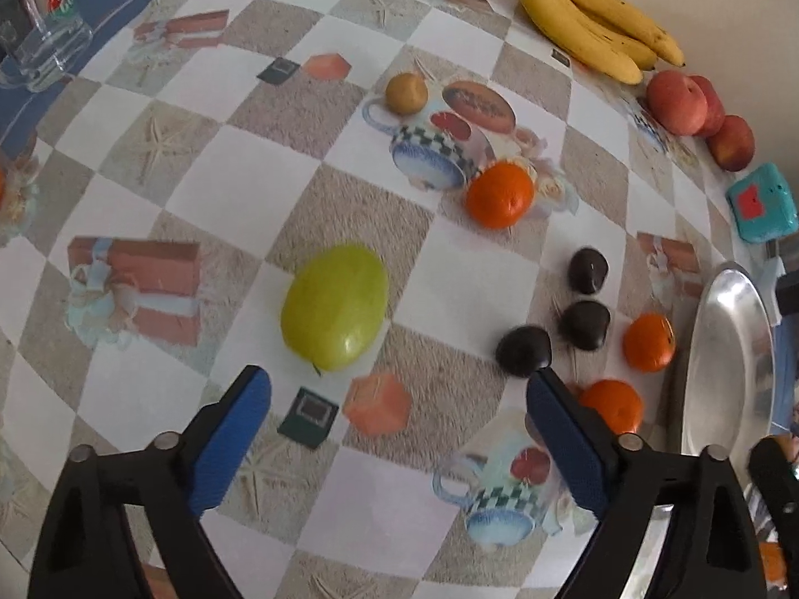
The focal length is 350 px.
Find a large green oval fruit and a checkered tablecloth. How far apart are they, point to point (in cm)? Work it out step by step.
Large green oval fruit: pixel (335, 306), depth: about 12.3 cm
Checkered tablecloth: pixel (232, 167), depth: about 16.6 cm
Gap in the image plane: about 9.6 cm
Depth gap = 16.6 - 12.3 = 4.3 cm
Distance = sqrt(gap in the image plane^2 + depth gap^2) = sqrt(9.6^2 + 4.3^2) = 10.5 cm
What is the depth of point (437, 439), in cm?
14.9
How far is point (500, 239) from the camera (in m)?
0.19
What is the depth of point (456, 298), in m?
0.17
